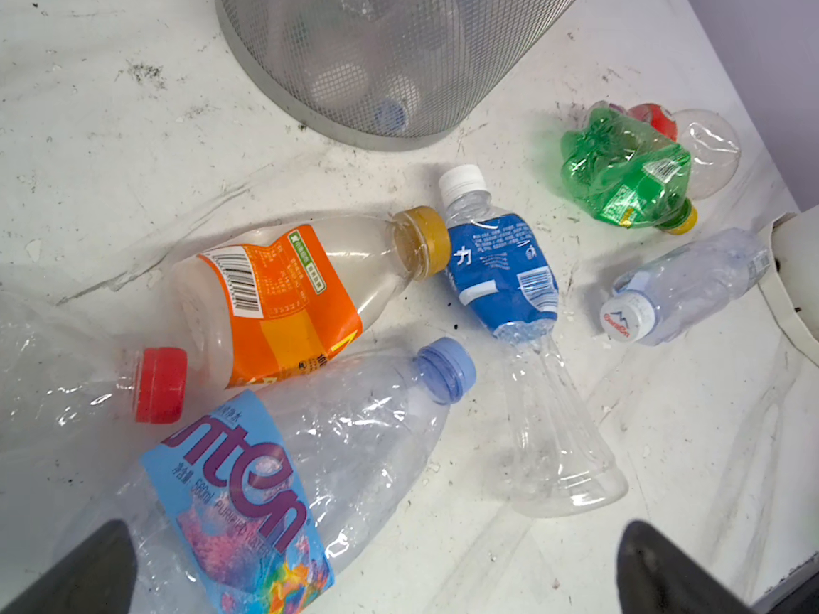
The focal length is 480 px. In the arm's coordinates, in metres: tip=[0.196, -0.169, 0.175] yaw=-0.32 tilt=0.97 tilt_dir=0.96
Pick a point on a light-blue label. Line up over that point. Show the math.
Light-blue label: at (243, 507)
Spot straight below the gripper: (268, 541)
Offset right in the image ~ -0.011 m
Offset up in the image ~ 0.011 m
Image right, in the arm's axes = (cos(yaw), sin(yaw)) = (cos(-0.32), sin(-0.32)) = (0.949, -0.315)
Image up, in the arm's axes = (-sin(yaw), cos(yaw)) = (0.315, 0.949)
Move = offset right * image right + offset up * image up = -0.011 * (0.949, -0.315) + 0.011 * (0.315, 0.949) = (-0.007, 0.014) m
New position = tip + move = (0.196, -0.169) + (-0.007, 0.014) = (0.189, -0.155) m
Distance to move = sqrt((-0.007)**2 + 0.014**2) = 0.016 m
Lined up to begin with (within 0.02 m)? 0.016 < 0.02, so yes
